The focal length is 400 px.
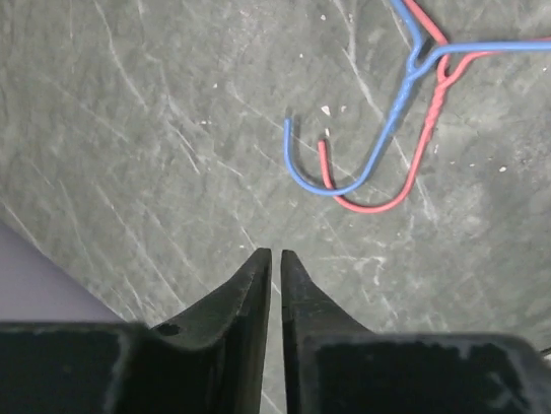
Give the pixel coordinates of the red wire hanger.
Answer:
[429,128]

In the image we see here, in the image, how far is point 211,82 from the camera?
249 mm

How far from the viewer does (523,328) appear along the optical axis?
0.250 m

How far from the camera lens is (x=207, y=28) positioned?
234 mm

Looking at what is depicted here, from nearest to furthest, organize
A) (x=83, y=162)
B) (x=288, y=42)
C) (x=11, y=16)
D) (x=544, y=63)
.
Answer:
(x=544, y=63) → (x=288, y=42) → (x=11, y=16) → (x=83, y=162)

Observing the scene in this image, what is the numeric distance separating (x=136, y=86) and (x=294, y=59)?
0.376 ft

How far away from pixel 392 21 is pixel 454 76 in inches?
1.63

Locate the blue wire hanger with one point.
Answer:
(404,97)

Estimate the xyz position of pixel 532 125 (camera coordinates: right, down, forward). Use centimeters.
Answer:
(13.0, -4.1, 19.4)

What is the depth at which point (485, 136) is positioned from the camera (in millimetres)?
205

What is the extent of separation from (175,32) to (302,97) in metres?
0.088

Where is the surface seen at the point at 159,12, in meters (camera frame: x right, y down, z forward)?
(-0.069, -0.116, 0.240)

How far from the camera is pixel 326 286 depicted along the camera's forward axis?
292mm

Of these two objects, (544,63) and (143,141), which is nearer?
(544,63)

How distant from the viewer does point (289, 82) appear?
23.1cm

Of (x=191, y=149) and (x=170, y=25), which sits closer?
(x=170, y=25)

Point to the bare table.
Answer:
[120,118]

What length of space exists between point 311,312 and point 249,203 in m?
0.200

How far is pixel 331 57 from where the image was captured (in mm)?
216

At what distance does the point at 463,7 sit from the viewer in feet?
0.600
